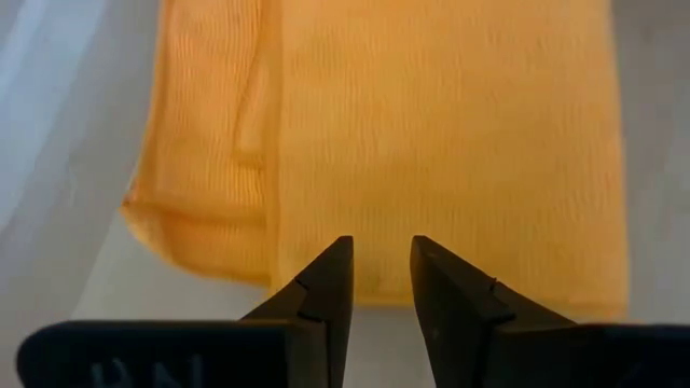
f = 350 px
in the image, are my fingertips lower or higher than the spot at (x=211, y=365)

Higher.

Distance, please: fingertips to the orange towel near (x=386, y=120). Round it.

Approximately 5cm.

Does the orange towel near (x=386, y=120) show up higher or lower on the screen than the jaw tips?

Higher.

